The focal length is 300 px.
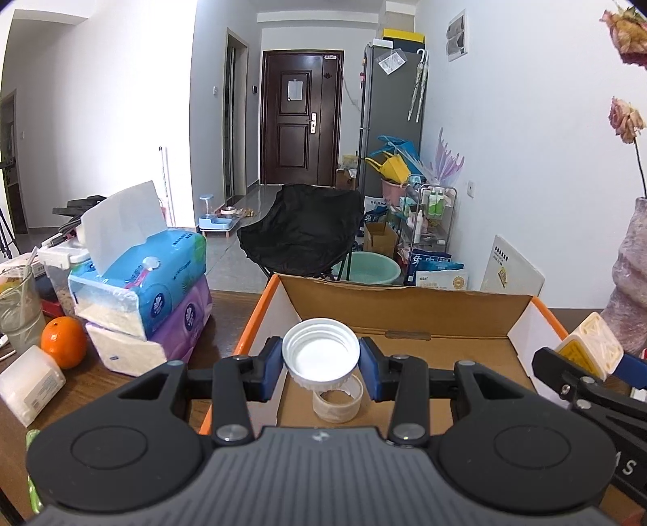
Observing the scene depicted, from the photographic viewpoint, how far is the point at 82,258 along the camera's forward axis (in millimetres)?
246

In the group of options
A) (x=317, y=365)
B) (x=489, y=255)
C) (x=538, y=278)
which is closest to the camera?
(x=317, y=365)

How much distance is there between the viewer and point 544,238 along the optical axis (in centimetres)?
87.0

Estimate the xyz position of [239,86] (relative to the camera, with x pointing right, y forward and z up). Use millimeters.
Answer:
(-1044, 3211, 2303)

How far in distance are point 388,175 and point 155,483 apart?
8.269 ft

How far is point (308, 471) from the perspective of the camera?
0.157 feet

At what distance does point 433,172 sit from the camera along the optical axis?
2.15m

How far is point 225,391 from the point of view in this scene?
0.253 ft

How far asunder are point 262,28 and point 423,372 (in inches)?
190.04

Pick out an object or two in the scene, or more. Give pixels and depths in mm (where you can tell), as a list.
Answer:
- white screw cap [320, 353]: 137 mm
- white container [30, 384]
- glass [17, 304]
- open cardboard box [436, 316]: 340 mm

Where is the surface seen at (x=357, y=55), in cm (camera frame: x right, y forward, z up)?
(49.8, 347.8, 302.2)

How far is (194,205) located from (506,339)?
261.1cm

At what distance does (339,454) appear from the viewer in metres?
0.05

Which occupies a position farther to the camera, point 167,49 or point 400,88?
point 400,88

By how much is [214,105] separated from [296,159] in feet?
6.19

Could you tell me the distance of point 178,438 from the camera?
0.05 m

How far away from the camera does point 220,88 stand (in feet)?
8.42

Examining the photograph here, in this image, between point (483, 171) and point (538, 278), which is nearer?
point (538, 278)
